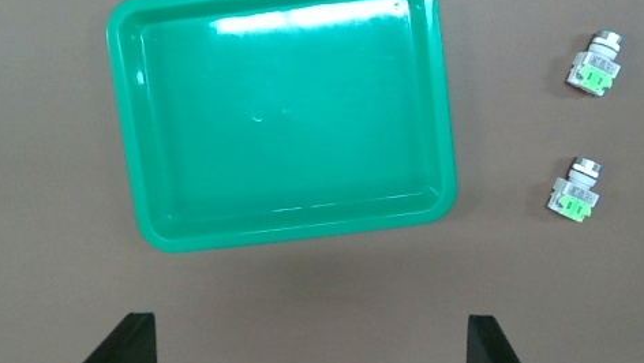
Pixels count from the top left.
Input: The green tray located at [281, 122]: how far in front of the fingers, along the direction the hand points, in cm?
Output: about 40.2 cm
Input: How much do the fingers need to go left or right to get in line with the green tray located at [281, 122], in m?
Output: left: 0.059 m
